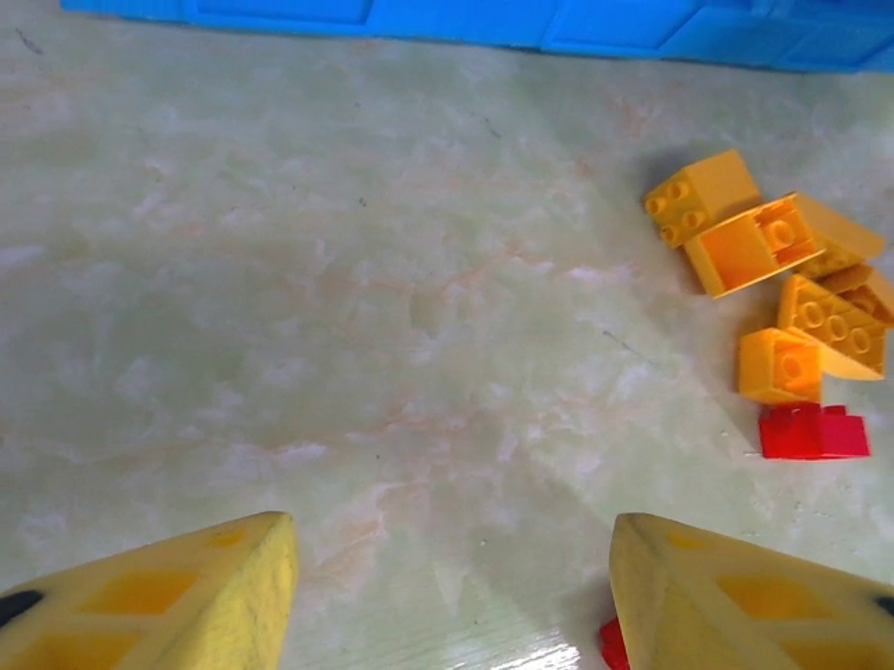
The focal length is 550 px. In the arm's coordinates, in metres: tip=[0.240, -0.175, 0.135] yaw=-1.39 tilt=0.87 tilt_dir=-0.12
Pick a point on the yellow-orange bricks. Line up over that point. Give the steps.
Yellow-orange bricks: at (768, 246)
Going straight down, the gripper lands at: (345, 506)
Gap right in the picture ≈ 0.184 m
Gap up in the picture ≈ 0.120 m
Picture right, in the arm's axes = (cos(yaw), sin(yaw)) = (cos(-1.39), sin(-1.39)) = (0.180, -0.984)
Picture up, in the arm's axes = (-sin(yaw), cos(yaw)) = (0.984, 0.180)
Move = gap right × picture right + gap up × picture up = 0.184 × (0.180, -0.984) + 0.120 × (0.984, 0.180) = (0.151, -0.159) m
Goal = tip + move = (0.240, -0.175) + (0.151, -0.159) = (0.391, -0.334) m
Distance to move = √(0.151² + (-0.159)²) = 0.219 m
Already lined up (within 0.02 m)? 0.219 ≥ 0.02, so no
